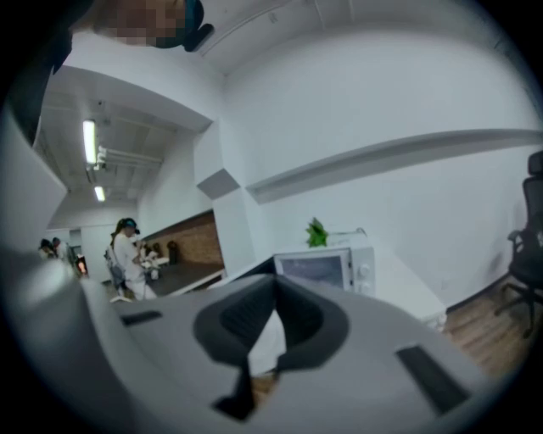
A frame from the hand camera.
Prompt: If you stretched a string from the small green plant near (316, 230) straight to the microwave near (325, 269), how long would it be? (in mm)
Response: 174 millimeters.

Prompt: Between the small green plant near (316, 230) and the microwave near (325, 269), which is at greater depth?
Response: The small green plant.

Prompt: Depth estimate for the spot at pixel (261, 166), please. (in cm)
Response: 93.7 centimeters.

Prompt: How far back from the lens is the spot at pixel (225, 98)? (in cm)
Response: 113.9 centimeters.

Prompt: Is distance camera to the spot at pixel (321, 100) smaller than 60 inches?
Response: Yes.

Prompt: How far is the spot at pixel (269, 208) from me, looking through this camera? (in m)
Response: 1.104 meters.

